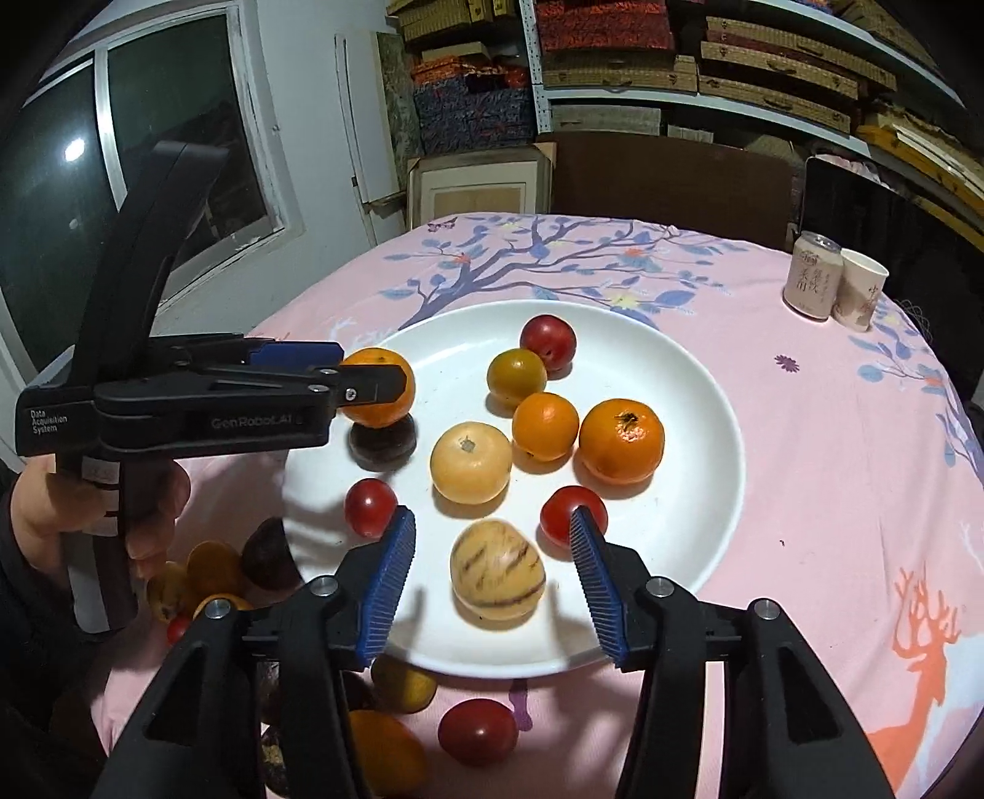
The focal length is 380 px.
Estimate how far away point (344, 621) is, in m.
0.07
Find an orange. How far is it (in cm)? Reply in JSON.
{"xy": [385, 414], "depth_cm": 20.0}
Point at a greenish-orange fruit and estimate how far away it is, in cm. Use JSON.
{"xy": [517, 377], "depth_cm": 22.4}
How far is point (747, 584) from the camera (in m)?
0.14
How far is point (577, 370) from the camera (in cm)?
26.2
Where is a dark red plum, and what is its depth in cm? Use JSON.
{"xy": [548, 343], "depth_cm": 24.2}
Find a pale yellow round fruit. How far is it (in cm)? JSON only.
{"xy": [471, 463], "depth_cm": 17.9}
